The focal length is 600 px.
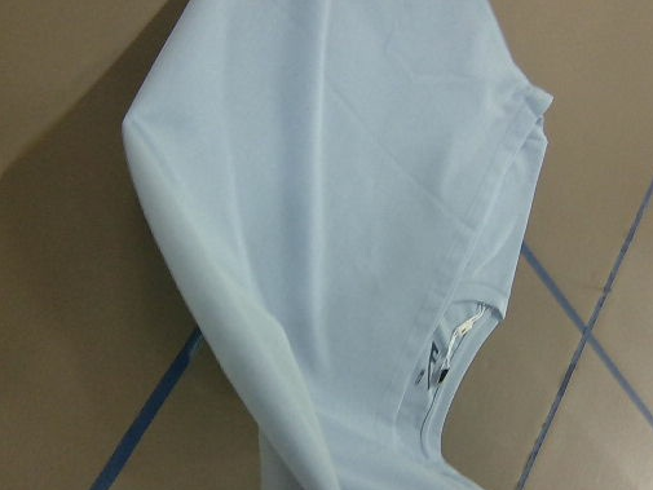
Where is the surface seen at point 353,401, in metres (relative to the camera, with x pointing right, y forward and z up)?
(0.021, 0.456, -0.120)

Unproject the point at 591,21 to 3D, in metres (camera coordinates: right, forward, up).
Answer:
(0.268, 0.626, 0.226)

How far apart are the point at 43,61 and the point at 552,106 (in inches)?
18.21

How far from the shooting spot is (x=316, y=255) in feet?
1.402

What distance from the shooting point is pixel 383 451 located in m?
0.452

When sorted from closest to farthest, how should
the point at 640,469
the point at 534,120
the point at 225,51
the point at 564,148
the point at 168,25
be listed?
the point at 168,25
the point at 225,51
the point at 534,120
the point at 564,148
the point at 640,469

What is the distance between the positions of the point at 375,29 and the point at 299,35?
70 mm

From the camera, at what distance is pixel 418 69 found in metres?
0.479

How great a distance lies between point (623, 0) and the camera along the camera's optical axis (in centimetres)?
66.1

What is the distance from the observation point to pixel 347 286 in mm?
447

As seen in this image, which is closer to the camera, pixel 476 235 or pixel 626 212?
pixel 476 235

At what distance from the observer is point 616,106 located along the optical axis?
666 millimetres

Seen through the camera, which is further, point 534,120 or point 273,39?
point 534,120

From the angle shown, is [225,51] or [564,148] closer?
[225,51]

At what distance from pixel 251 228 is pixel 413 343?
180 mm

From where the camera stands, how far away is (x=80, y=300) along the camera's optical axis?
32.9 centimetres

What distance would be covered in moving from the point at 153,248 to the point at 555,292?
0.429 metres

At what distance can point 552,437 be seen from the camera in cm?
63.0

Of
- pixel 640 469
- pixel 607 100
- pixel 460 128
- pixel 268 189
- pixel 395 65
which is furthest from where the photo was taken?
pixel 640 469

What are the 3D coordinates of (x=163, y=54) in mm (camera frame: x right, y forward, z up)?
(-95, 351, 110)

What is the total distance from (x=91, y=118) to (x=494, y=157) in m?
0.345

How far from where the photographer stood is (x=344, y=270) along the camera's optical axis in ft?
1.457

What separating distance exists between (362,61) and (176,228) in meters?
0.204
